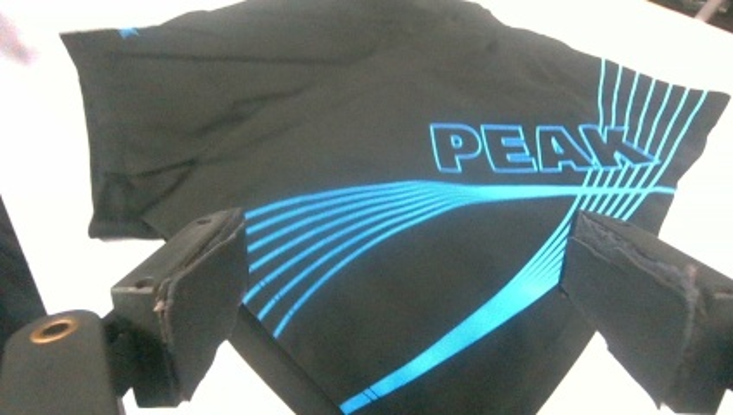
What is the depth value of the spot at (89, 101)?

about 262 millimetres

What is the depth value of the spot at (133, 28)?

about 308 millimetres

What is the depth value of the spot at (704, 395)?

about 59 millimetres

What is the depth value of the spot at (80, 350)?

about 55 millimetres

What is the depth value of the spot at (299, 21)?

about 318 millimetres

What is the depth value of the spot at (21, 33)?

about 309 millimetres

